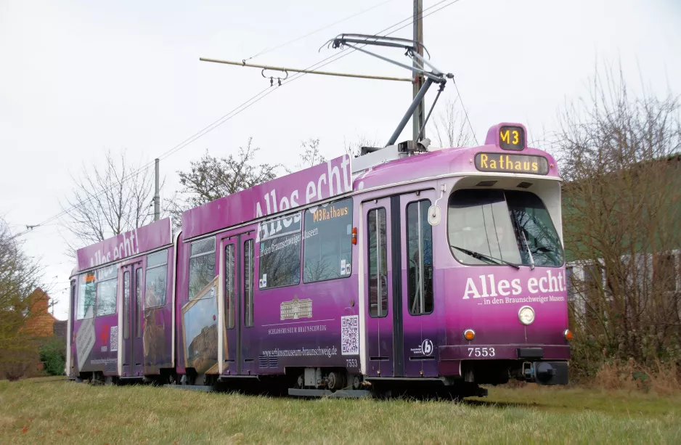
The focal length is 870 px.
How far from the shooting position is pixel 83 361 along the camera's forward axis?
76.7 feet

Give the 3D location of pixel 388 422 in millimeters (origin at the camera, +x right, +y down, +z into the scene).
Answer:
(460, 1937, 8422)

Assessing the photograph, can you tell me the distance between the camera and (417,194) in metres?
11.0

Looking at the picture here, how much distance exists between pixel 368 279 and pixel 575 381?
5429 millimetres

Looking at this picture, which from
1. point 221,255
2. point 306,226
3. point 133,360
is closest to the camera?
point 306,226

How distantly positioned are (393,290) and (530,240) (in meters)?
1.83

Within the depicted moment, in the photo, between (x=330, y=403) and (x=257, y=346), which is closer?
(x=330, y=403)

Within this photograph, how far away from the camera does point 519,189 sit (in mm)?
11234

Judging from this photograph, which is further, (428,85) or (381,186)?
(428,85)

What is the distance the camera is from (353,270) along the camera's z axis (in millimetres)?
11664

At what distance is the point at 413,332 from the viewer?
10734mm

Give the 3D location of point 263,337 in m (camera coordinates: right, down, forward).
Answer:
(-1.23, 1.83, 13.87)

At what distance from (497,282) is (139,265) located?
37.2 feet

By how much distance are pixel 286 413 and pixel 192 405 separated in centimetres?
183

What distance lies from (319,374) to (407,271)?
261 cm

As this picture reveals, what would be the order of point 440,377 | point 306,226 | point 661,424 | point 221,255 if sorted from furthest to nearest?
point 221,255
point 306,226
point 440,377
point 661,424

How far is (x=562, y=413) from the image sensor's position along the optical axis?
9.58 metres

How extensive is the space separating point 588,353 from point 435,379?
5723 millimetres

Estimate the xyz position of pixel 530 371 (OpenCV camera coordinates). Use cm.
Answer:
(226, 177, 1036)

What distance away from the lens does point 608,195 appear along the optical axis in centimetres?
1520

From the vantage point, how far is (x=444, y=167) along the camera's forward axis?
35.2 ft

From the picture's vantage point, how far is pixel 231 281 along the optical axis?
590 inches
